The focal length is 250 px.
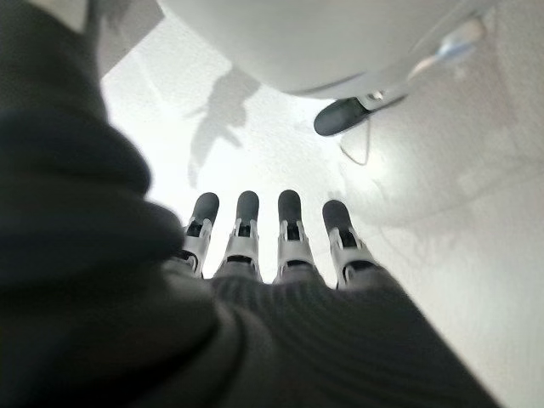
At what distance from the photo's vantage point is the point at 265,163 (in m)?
0.544

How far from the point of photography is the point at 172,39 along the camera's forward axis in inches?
21.47

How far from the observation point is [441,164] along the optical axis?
0.453m

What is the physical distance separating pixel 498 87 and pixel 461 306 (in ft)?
1.289

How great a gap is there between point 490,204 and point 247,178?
453 millimetres

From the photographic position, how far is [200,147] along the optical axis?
0.587 metres

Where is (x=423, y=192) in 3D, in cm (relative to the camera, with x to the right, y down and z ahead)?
(31.9, -2.7, 46.4)

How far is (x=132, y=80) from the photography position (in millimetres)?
605

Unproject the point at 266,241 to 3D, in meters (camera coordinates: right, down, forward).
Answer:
(0.037, 0.081, 0.582)

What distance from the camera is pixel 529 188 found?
42.7cm

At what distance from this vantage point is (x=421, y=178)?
0.463m

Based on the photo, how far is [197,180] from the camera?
61.1 cm

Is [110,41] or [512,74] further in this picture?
[110,41]

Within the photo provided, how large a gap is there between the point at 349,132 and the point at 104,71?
59.8 cm

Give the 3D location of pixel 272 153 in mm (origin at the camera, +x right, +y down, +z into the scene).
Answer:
(47, -114, 536)

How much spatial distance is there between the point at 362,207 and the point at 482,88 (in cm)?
27.6

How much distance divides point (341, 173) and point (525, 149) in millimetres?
302

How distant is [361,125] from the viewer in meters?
0.482

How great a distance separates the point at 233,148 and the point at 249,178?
0.077 meters
